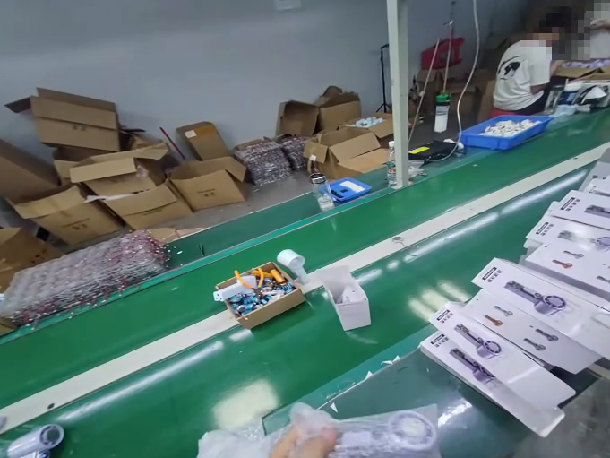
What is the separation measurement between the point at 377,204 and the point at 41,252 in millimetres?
2749

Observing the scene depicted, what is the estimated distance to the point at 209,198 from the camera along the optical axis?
2.965 metres

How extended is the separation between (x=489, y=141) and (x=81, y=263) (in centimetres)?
203.9

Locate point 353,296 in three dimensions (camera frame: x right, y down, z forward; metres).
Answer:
(0.105, 0.194, 0.580)

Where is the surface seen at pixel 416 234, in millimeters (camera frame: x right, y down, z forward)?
(400, 26, 968)

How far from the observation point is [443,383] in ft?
1.684

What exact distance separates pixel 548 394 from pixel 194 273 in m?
1.170

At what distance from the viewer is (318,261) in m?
1.464

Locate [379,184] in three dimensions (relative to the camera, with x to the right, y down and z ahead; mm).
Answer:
(362, -275, 1357)

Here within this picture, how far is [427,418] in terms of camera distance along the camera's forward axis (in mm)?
295

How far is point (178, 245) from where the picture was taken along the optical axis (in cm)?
121.0

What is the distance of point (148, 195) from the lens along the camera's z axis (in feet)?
9.298

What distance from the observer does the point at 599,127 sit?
5.787ft

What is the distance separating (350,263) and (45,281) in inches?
42.22

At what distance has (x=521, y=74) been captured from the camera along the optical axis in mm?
2426

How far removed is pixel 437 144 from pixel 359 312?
4.689 ft

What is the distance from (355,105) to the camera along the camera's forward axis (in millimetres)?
4147
